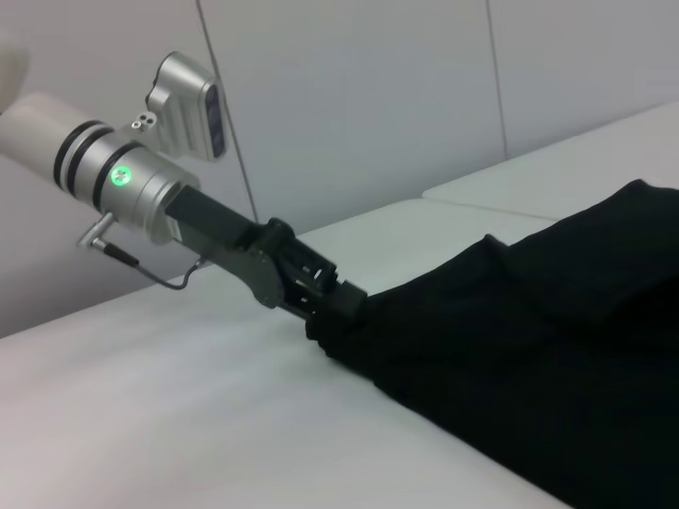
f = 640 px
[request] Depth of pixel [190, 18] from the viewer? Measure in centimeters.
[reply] About 73.3 cm
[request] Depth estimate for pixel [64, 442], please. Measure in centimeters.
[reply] About 42.3 cm
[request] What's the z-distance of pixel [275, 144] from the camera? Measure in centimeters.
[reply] About 80.8 cm
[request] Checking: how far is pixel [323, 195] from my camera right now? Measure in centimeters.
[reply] About 85.1 cm
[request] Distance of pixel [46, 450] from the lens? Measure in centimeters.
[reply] About 41.9 cm
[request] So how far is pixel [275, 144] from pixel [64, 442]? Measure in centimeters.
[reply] About 47.5 cm
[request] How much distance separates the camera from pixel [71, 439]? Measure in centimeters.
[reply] About 42.5 cm
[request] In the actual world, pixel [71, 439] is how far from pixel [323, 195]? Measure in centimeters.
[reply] About 49.4 cm
